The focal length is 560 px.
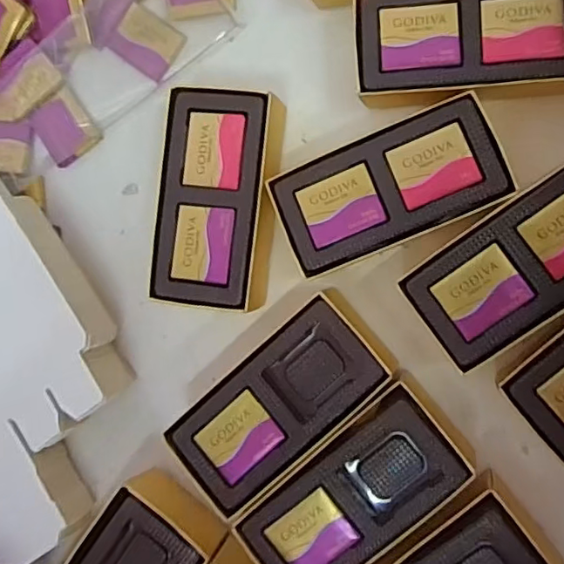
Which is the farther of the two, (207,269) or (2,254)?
(2,254)

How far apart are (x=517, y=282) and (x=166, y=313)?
0.648 feet

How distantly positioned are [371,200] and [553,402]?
128mm

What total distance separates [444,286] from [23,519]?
28.1 centimetres

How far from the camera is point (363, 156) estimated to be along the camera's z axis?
10.73 inches

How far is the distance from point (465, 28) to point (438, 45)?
15 millimetres

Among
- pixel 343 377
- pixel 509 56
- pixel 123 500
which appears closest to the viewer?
pixel 509 56

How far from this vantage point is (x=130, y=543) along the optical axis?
0.33 metres

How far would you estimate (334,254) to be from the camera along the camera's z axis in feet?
0.93

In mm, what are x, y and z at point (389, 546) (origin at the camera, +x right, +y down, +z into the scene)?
(55, 126, 284)

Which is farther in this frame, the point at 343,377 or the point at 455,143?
the point at 343,377

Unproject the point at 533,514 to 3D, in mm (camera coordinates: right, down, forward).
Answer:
(131, 118, 288)

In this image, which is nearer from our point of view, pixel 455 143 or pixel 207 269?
pixel 455 143

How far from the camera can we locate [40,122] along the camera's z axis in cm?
36.0

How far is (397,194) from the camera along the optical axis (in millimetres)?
269

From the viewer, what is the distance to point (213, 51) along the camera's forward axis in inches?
12.85

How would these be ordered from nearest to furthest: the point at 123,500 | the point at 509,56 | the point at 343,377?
the point at 509,56 < the point at 343,377 < the point at 123,500

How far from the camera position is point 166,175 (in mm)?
307

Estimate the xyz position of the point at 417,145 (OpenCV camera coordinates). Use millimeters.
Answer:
(68, -68, 264)

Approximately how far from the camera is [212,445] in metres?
0.31

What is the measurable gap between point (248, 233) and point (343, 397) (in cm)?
9.7

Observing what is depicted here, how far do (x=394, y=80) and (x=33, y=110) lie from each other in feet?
0.74

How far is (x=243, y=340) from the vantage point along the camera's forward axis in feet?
1.08
